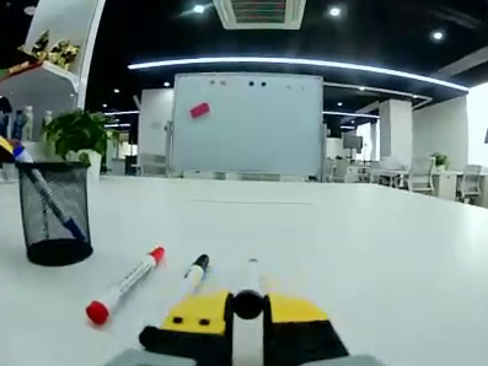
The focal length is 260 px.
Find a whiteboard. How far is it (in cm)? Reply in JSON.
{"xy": [241, 124], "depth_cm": 146.7}
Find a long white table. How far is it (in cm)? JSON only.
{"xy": [398, 256], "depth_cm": 24.7}
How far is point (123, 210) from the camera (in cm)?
45.5
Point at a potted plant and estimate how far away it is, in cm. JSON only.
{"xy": [75, 134], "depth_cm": 84.1}
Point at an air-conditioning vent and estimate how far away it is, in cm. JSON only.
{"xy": [259, 4], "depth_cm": 230.2}
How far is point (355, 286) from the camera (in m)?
0.188
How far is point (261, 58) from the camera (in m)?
4.297
